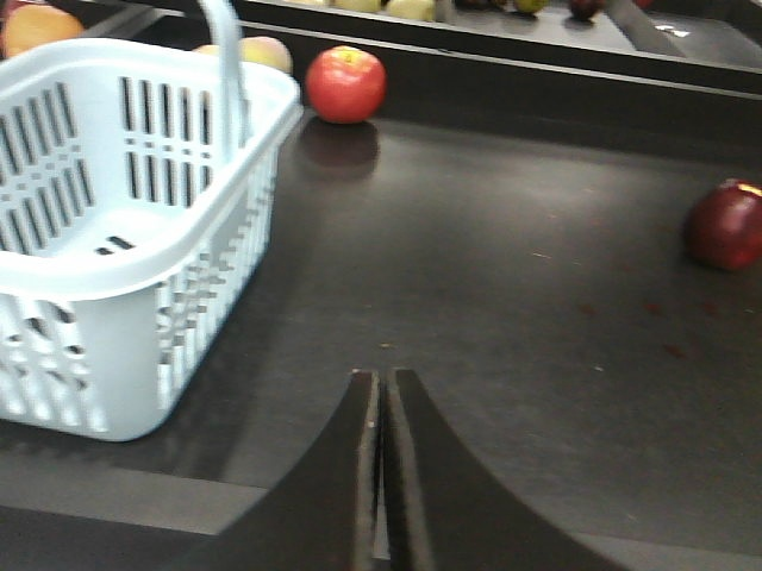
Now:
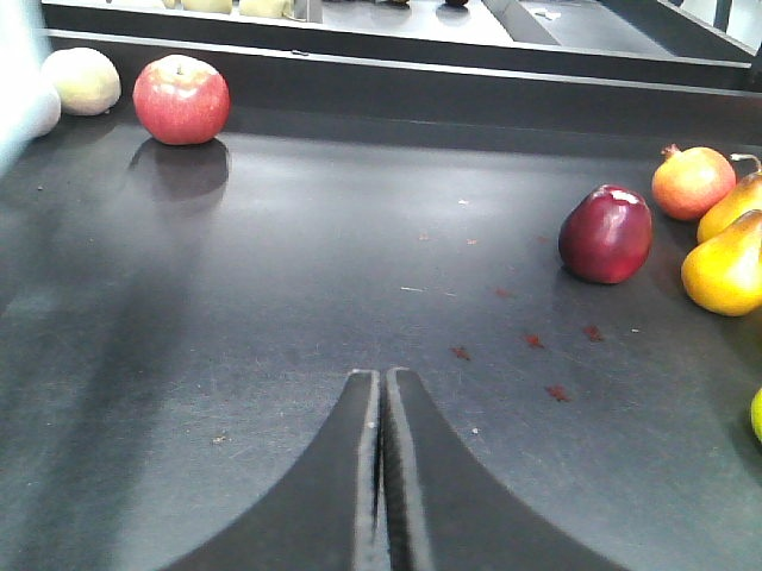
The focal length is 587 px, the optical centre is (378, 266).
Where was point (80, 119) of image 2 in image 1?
hidden
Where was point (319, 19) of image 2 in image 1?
[452, 25]
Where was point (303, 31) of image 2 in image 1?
[445, 32]
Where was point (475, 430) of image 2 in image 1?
[599, 368]
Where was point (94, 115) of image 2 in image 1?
hidden
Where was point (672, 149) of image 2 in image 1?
out of view
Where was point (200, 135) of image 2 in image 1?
[359, 115]
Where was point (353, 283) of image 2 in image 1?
[489, 245]
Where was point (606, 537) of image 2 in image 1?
[714, 462]
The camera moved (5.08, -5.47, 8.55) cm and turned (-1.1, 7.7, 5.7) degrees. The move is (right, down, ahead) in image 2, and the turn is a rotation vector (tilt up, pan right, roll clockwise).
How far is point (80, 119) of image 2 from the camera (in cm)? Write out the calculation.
Same point in image 1: hidden, so can't triangulate
Depth ≈ 70.1 cm
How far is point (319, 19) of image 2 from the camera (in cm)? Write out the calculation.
Same point in image 1: (452, 25)
Lens distortion: small
Corrected for the turn = (452, 25) rotated by (1.1, -7.7, -5.7) degrees = (348, 11)
Disparity in x = 348 − 319 = 29 px
Pixels from centre = 348 − 378 = -30 px
Depth = (focal length × move right − pixels from centre × move ahead) / disparity = (587 × 5.08 − (-30) × 8.55) / 29 = (2981.96 − (-256.5)) / 29 = 3238.46 / 29 = 111.7 cm
